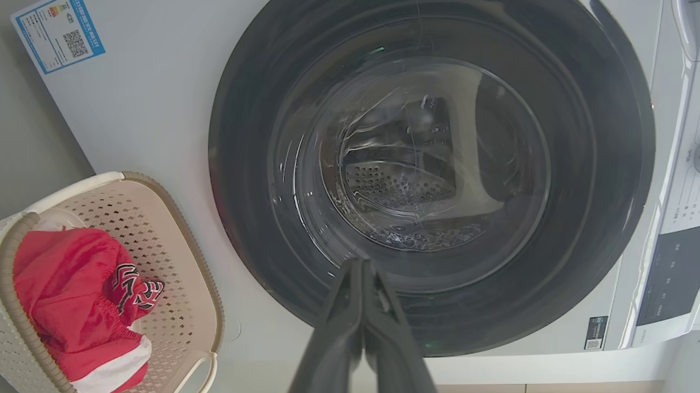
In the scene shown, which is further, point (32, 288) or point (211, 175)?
point (211, 175)

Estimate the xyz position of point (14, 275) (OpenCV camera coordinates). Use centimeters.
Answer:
(-32.1, 7.4, 31.6)

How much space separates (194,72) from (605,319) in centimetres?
61.8

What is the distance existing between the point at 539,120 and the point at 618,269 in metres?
0.22

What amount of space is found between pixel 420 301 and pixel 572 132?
278 millimetres

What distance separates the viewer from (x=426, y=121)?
43.3 cm

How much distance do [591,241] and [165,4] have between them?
21.22 inches

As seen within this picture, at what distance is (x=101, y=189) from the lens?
0.41 metres

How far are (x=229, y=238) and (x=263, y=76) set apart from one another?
0.729 ft

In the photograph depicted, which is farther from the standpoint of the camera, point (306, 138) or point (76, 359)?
point (306, 138)

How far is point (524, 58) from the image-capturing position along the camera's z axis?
36.2 cm

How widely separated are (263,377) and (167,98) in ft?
2.40

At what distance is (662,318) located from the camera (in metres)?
0.43

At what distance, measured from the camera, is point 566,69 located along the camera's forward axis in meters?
0.34

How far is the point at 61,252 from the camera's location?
35.2cm

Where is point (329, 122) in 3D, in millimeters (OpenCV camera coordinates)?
(-24, -90, 440)

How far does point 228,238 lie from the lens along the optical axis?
0.50 meters

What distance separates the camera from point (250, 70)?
0.37 metres

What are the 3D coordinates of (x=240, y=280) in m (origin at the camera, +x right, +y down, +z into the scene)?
(-0.172, 0.133, 0.534)

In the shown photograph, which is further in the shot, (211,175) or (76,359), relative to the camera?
(211,175)

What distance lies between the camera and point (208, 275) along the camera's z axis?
509 mm
